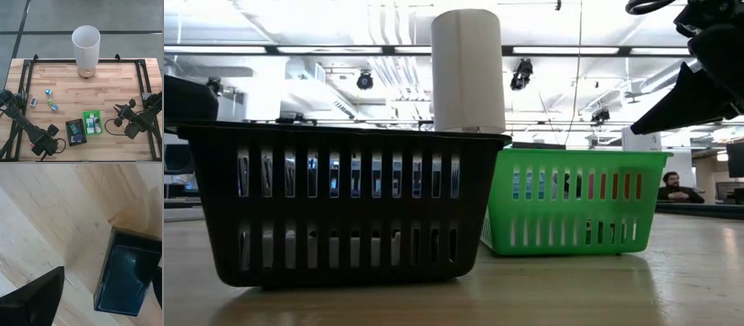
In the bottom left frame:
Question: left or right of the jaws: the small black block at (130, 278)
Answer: Right

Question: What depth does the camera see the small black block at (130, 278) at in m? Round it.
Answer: ~0.10 m

